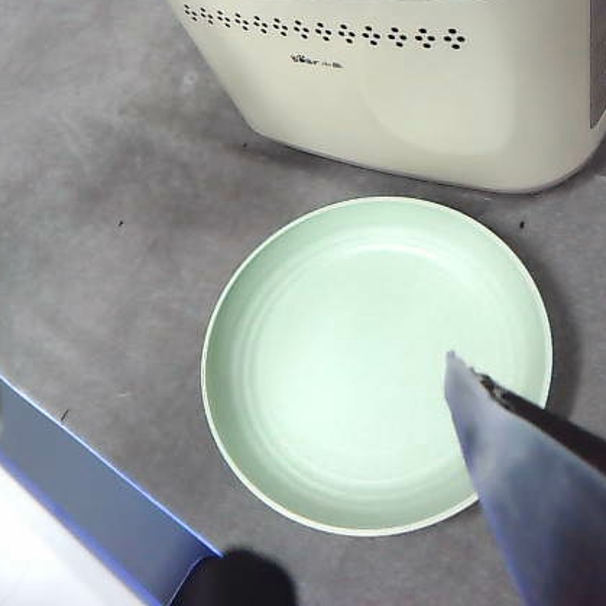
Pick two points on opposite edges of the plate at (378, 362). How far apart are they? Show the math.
Actual size: about 20.3 cm
Opposite edges: (268, 505), (475, 222)
Size in the image = sqrt((475 - 268)^2 + (505 - 222)^2) = 351 px
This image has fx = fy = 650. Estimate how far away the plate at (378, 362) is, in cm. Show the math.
Depth = focal length * actual size / size in the image = 650 * 20.3 / 351 = 37.6 cm
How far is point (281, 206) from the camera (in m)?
0.47
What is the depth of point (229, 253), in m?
0.47
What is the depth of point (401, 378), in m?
0.38
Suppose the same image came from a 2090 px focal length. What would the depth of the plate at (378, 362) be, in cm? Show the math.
Depth = focal length * actual size / size in the image = 2090 * 20.3 / 351 = 120.9 cm
